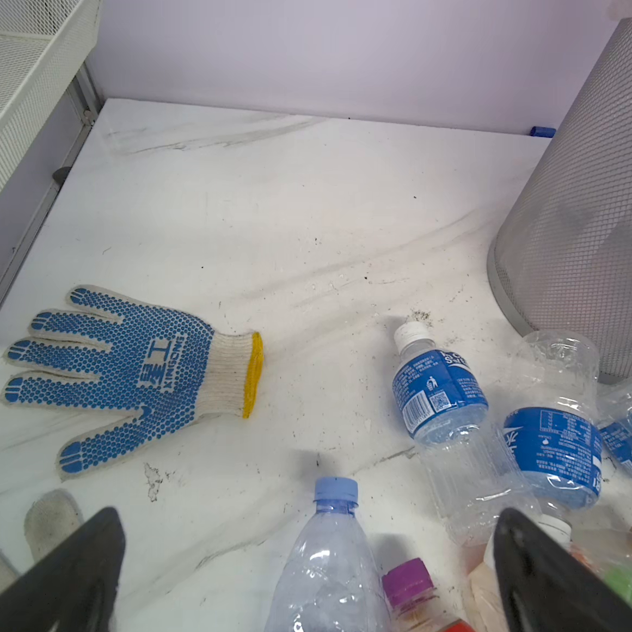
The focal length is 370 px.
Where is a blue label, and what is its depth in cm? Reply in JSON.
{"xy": [436, 384], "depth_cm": 27.2}
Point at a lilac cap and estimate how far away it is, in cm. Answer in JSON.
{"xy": [406, 581], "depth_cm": 24.0}
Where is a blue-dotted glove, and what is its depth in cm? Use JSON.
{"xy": [123, 355], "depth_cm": 33.0}
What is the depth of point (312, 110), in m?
0.556
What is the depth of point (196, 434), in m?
0.305
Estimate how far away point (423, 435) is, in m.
0.267
